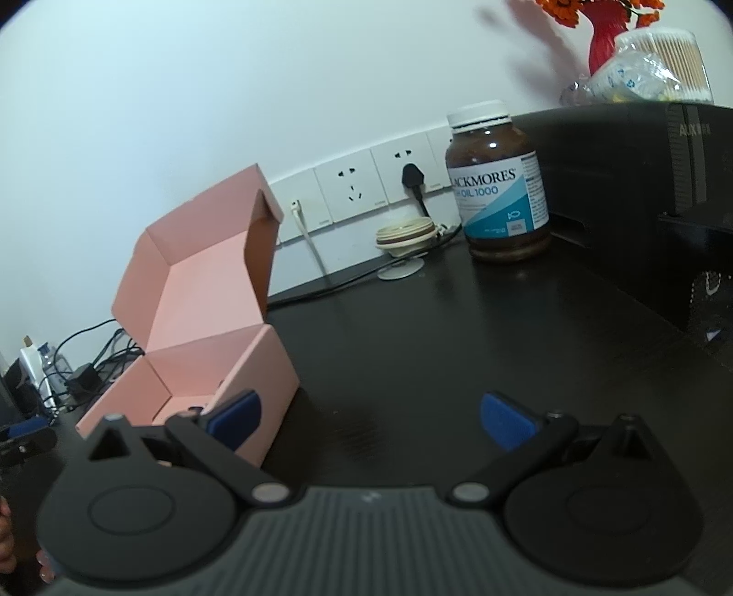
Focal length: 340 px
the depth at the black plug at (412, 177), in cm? 45.7 centimetres.
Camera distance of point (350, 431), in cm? 20.5 centimetres.
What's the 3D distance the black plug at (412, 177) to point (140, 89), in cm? 48.8 centimetres.
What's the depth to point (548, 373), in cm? 18.7 centimetres.
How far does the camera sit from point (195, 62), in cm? 37.5 centimetres.
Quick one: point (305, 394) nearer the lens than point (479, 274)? Yep.
